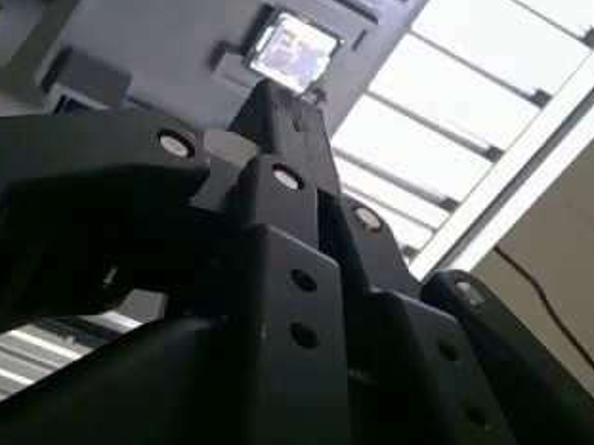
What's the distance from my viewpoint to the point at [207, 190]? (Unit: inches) 4.5
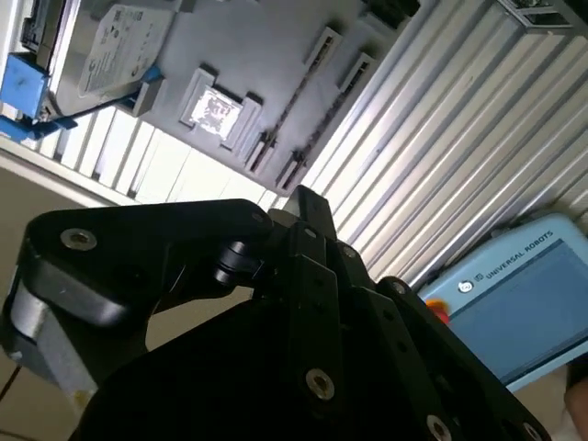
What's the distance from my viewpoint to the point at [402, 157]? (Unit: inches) 14.6
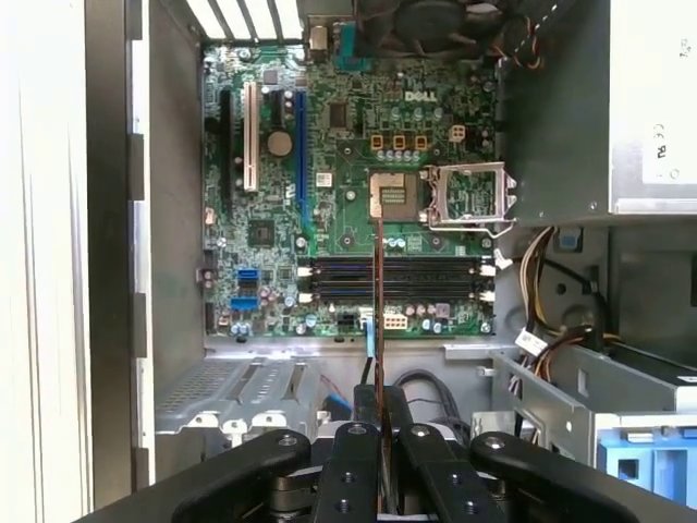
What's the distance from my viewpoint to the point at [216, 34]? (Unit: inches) 13.6
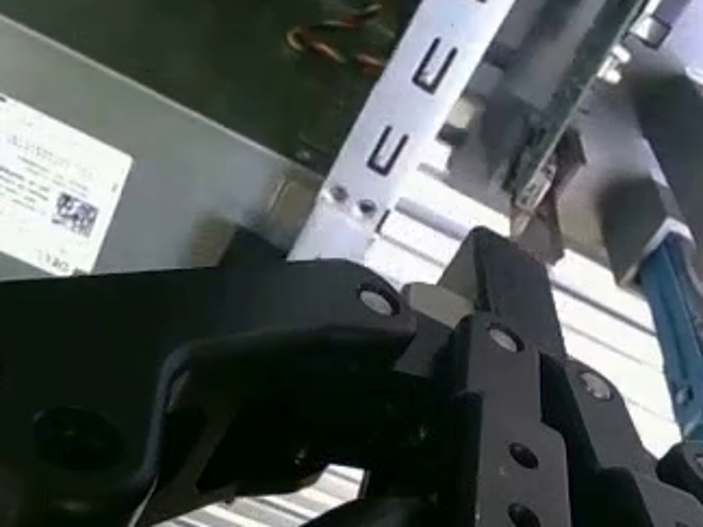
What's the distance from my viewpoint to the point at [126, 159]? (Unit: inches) 8.7
